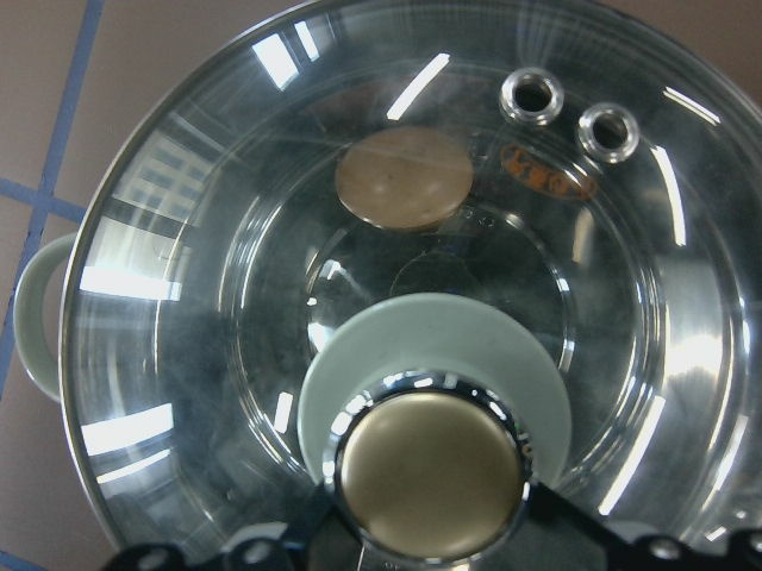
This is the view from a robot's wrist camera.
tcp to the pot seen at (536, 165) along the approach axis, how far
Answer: 0.083 m
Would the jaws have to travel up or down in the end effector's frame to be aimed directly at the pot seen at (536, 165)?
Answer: up
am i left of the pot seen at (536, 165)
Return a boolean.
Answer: true
